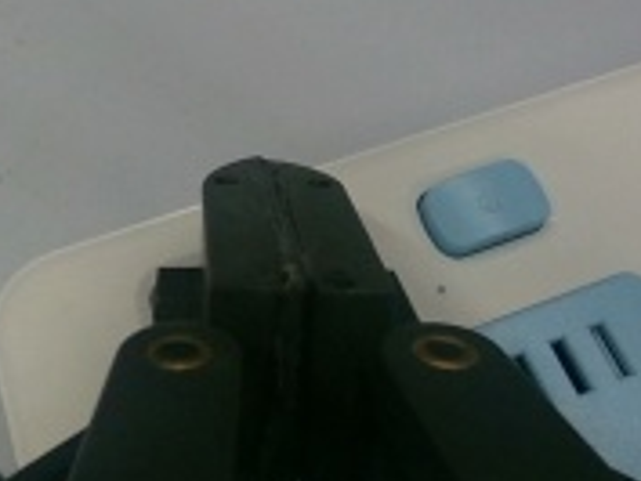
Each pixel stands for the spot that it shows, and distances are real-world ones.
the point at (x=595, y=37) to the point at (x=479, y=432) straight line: 14 cm
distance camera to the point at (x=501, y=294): 12 cm
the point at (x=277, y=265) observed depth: 8 cm
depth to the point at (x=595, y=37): 18 cm
